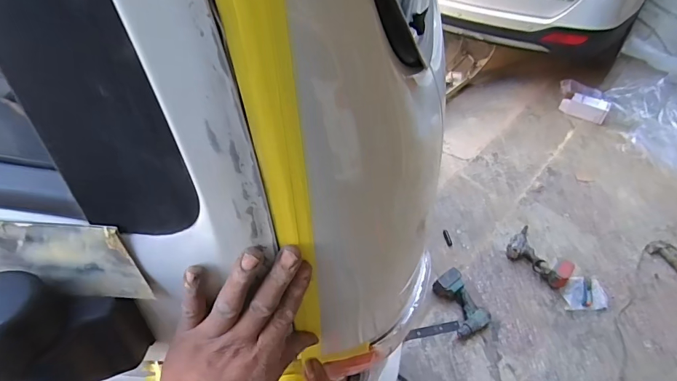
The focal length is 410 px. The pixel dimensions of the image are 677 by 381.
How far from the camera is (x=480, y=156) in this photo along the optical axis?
223.3 centimetres

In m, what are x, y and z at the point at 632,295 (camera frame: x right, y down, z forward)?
(1.224, 0.437, 1.692)

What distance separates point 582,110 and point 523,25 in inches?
24.84

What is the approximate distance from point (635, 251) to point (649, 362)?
524 millimetres

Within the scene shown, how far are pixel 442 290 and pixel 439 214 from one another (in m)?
0.398

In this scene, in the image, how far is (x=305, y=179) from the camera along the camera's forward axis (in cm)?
27.2

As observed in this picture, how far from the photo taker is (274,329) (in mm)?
340

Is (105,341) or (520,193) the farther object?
(520,193)

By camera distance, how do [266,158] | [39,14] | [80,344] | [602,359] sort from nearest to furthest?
1. [39,14]
2. [266,158]
3. [80,344]
4. [602,359]

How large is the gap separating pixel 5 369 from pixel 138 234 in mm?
119

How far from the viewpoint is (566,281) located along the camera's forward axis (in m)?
1.638

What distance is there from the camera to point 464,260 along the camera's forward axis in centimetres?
176.1

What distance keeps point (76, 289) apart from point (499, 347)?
1521 mm

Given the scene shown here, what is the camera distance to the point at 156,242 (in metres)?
0.310

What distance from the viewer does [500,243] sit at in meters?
1.826

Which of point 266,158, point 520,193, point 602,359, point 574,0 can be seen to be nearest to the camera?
point 266,158

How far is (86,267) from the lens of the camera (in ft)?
1.037

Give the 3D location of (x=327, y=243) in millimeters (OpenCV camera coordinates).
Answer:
(-11, 52, 395)

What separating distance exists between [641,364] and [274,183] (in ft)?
6.009

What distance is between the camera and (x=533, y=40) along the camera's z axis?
2481 millimetres

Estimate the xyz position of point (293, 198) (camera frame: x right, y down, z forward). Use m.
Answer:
(-0.031, 0.005, 0.280)

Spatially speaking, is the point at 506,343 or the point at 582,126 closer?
the point at 506,343

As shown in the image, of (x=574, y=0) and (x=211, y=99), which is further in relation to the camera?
(x=574, y=0)
